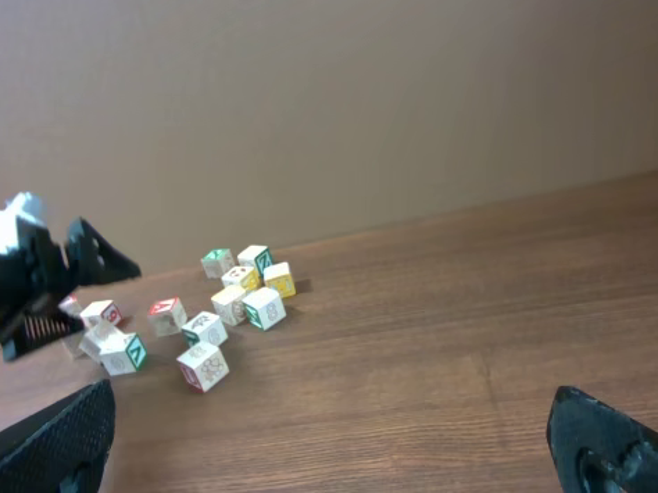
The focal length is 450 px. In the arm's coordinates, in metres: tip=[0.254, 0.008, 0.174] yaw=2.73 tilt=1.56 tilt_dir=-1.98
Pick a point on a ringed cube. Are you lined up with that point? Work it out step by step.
Ringed cube: pixel (167, 317)
Where the gripper would land if lowered straight down: below the image
Gap right in the image ~ -0.228 m
Gap up in the image ~ 0.340 m
Image right, in the arm's axes = (cos(yaw), sin(yaw)) = (cos(2.73), sin(2.73)) = (-0.916, 0.400)
Image up, in the arm's axes = (-sin(yaw), cos(yaw)) = (-0.400, -0.916)
Move = gap right * image right + gap up * image up = -0.228 * (-0.916, 0.400) + 0.340 * (-0.400, -0.916) = (0.073, -0.403) m
New position = tip + move = (0.254, 0.008) + (0.073, -0.403) = (0.327, -0.395) m
Length of the move = sqrt(0.073**2 + (-0.403)**2) = 0.410 m
Lined up (within 0.02 m)? 0.410 >= 0.02, so no
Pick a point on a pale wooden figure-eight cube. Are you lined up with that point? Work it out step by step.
Pale wooden figure-eight cube: pixel (263, 303)
Where the gripper would land if lowered straight down: below the image
Gap right in the image ~ -0.112 m
Gap up in the image ~ 0.318 m
Image right, in the arm's axes = (cos(yaw), sin(yaw)) = (cos(2.73), sin(2.73)) = (-0.916, 0.400)
Image up, in the arm's axes = (-sin(yaw), cos(yaw)) = (-0.400, -0.916)
Move = gap right * image right + gap up * image up = -0.112 * (-0.916, 0.400) + 0.318 * (-0.400, -0.916) = (-0.025, -0.336) m
New position = tip + move = (0.254, 0.008) + (-0.025, -0.336) = (0.229, -0.328) m
Length of the move = sqrt((-0.025)**2 + (-0.336)**2) = 0.337 m
Lined up (within 0.02 m)? 0.337 >= 0.02, so no
